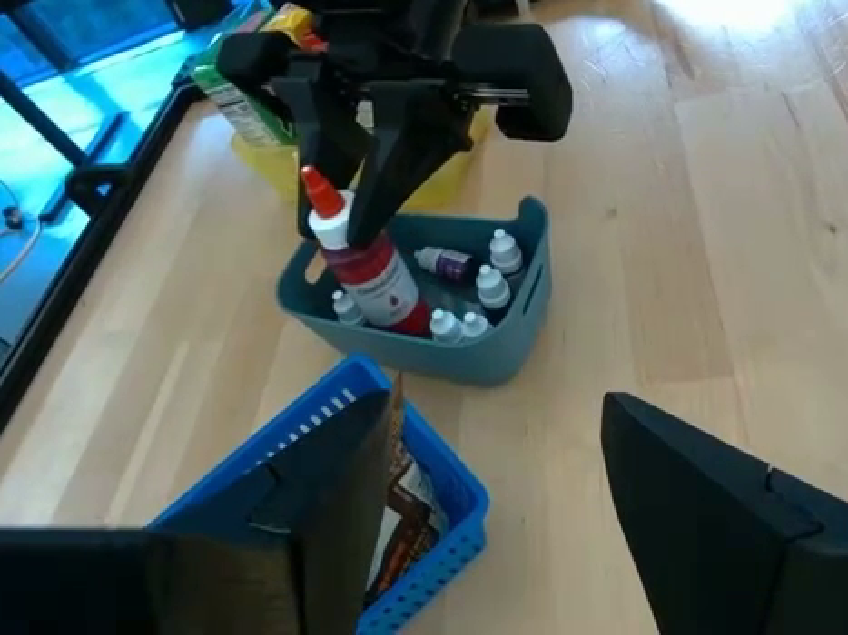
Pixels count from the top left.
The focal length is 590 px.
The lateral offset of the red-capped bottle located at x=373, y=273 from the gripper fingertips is 5 cm left.
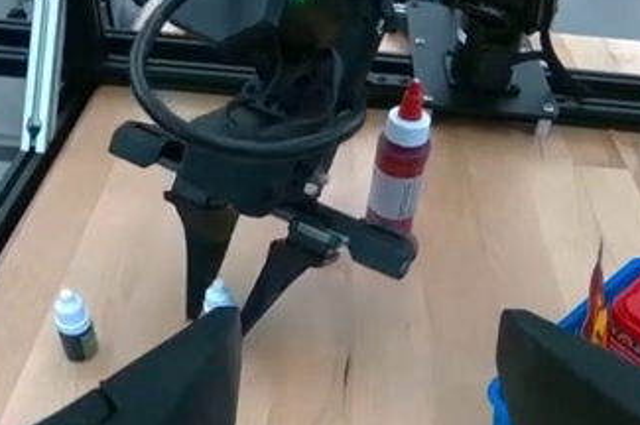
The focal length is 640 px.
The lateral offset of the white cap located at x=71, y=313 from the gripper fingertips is 14 cm left.
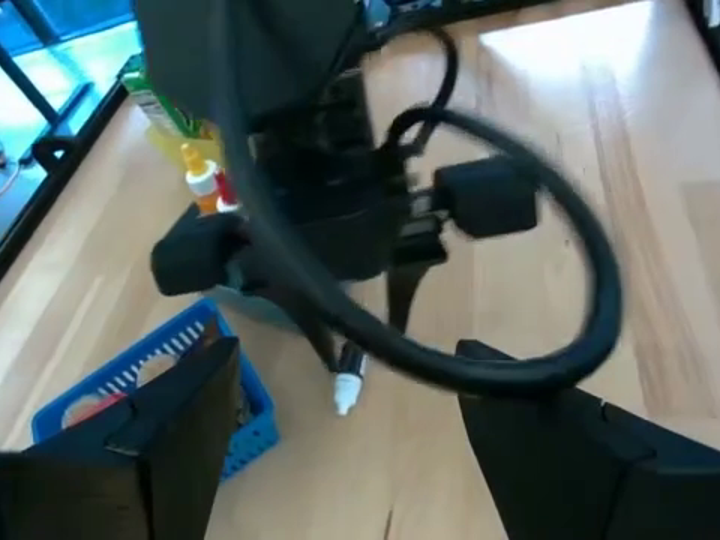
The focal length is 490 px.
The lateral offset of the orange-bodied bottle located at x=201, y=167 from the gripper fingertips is 9 cm left.
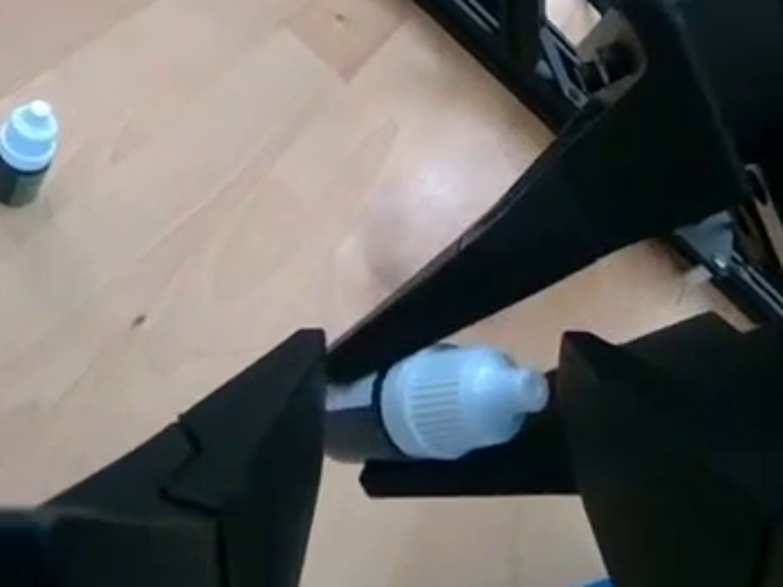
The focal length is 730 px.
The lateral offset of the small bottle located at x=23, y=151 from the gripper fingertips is 13 cm left.
